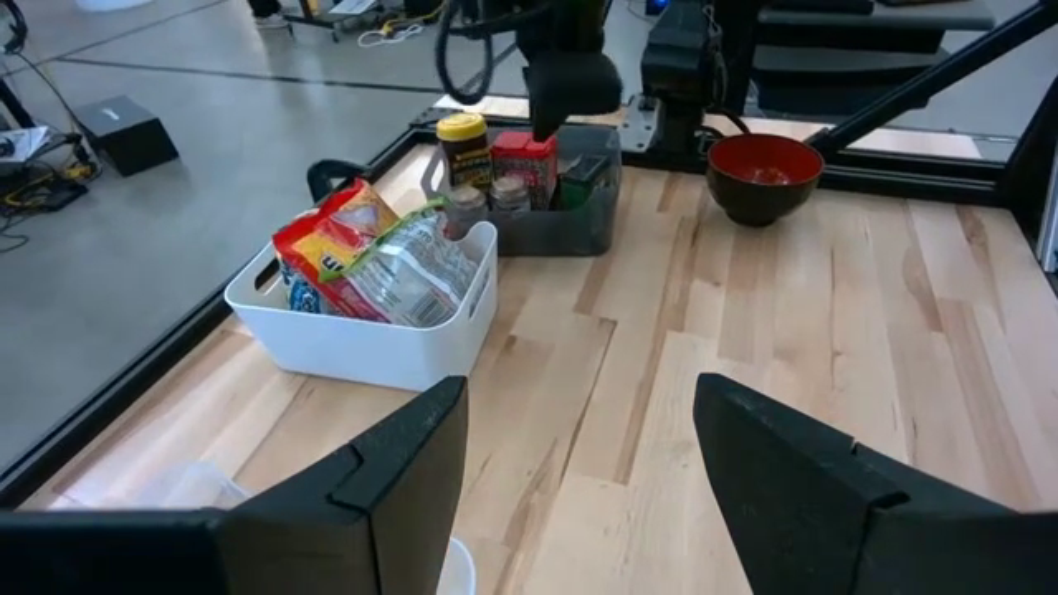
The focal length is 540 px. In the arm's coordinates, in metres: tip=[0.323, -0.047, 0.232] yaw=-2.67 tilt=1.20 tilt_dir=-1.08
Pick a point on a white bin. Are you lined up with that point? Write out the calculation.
White bin: pixel (354, 349)
Spot straight below the gripper: below the picture
Gap right in the picture ~ -0.158 m
Gap up in the picture ~ 0.212 m
Picture right, in the arm's axes = (cos(yaw), sin(yaw)) = (cos(-2.67), sin(-2.67)) = (-0.891, -0.454)
Picture up, in the arm's axes = (-sin(yaw), cos(yaw)) = (0.454, -0.891)
Move = gap right * picture right + gap up * picture up = -0.158 * (-0.891, -0.454) + 0.212 * (0.454, -0.891) = (0.237, -0.117) m
Goal = tip + move = (0.323, -0.047) + (0.237, -0.117) = (0.560, -0.164) m
Length of the move = sqrt(0.237**2 + (-0.117)**2) = 0.264 m
Lined up (within 0.02 m)? 0.264 >= 0.02, so no
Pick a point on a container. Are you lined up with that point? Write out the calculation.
Container: pixel (538, 232)
Spot straight below the gripper: below the picture
Gap right in the picture ~ -0.018 m
Gap up in the picture ~ 0.378 m
Picture right, in the arm's axes = (cos(yaw), sin(yaw)) = (cos(-2.67), sin(-2.67)) = (-0.891, -0.454)
Picture up, in the arm's axes = (-sin(yaw), cos(yaw)) = (0.454, -0.891)
Move = gap right * picture right + gap up * picture up = -0.018 * (-0.891, -0.454) + 0.378 * (0.454, -0.891) = (0.188, -0.329) m
Goal = tip + move = (0.323, -0.047) + (0.188, -0.329) = (0.511, -0.376) m
Length of the move = sqrt(0.188**2 + (-0.329)**2) = 0.379 m
Lined up (within 0.02 m)? 0.379 >= 0.02, so no
